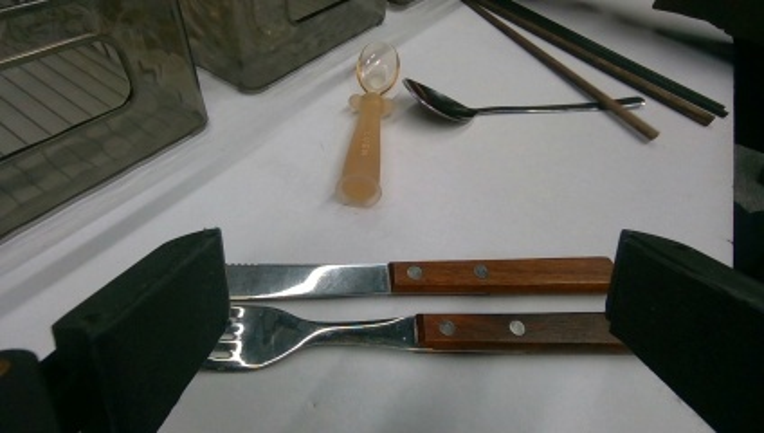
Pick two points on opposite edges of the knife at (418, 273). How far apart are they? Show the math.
True span ≈ 1.2 cm
Edge pixels: (418, 262), (419, 293)
Span in pixels = √((419 - 418)² + (293 - 262)²) = 31 px
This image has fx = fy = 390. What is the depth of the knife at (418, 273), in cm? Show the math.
Distance from the camera = focal length × true span / span in pixels = 390 × 1.2 / 31 = 15.1 cm
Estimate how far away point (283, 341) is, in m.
0.139
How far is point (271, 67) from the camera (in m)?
0.232
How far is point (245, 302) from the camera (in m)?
0.151
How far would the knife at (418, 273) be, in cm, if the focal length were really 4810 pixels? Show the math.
Distance from the camera = focal length × true span / span in pixels = 4810 × 1.2 / 31 = 186.2 cm
